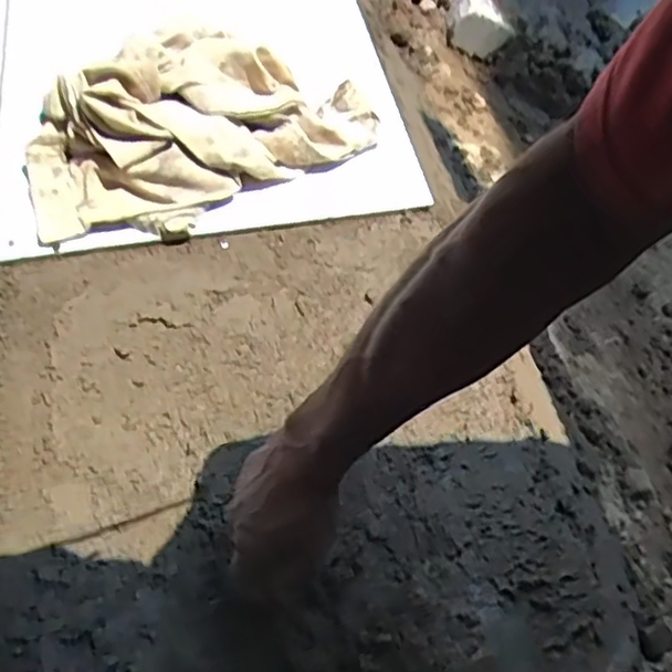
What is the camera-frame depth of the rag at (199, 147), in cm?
82.1
